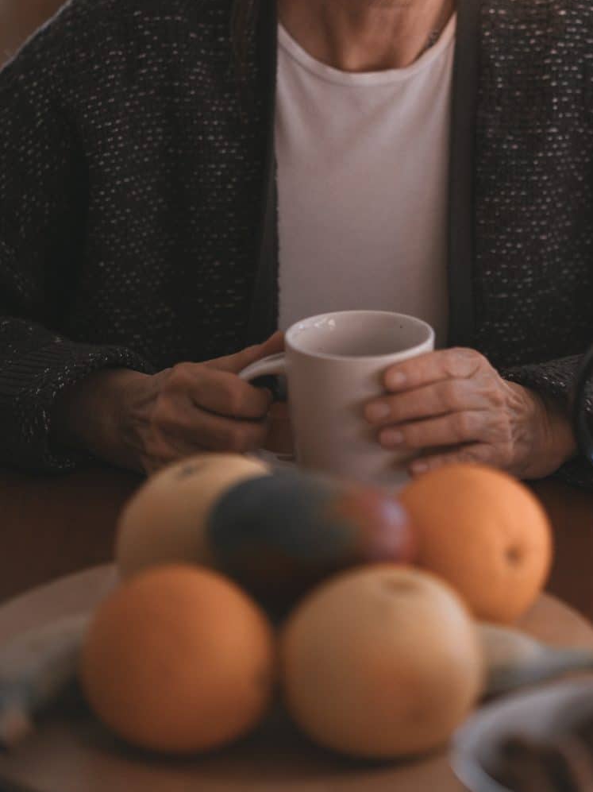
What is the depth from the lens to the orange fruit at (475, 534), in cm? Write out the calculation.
Edges: (477, 465), (477, 620)
Physical span across the view ~ 7.2 cm
Apparent span = 620 - 465 = 155 px
Focal length ~ 3470 px
Depth = focal length * physical span / apparent span = 3470 * 7.2 / 155 = 161.2 cm
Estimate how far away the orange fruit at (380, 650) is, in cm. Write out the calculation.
Edges: (279, 662), (484, 662)
Physical span across the view ~ 8.9 cm
Apparent span = 484 - 279 = 205 px
Depth = focal length * physical span / apparent span = 3470 * 8.9 / 205 = 150.6 cm
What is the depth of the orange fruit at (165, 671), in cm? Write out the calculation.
Edges: (80, 660), (275, 660)
Physical span across the view ~ 8.5 cm
Apparent span = 275 - 80 = 195 px
Depth = focal length * physical span / apparent span = 3470 * 8.5 / 195 = 151.3 cm
